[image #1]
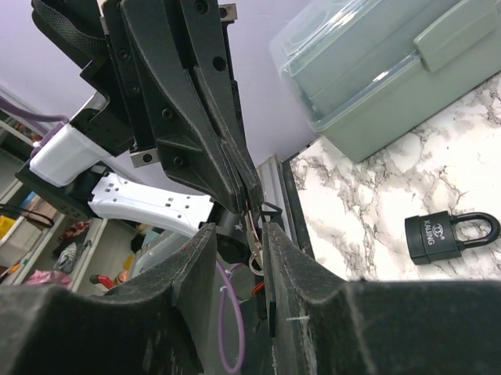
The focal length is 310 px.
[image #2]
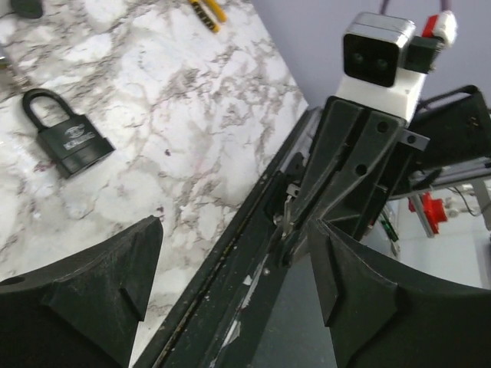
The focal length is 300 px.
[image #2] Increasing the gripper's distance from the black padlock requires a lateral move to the right.
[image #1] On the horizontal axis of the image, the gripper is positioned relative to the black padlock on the left.
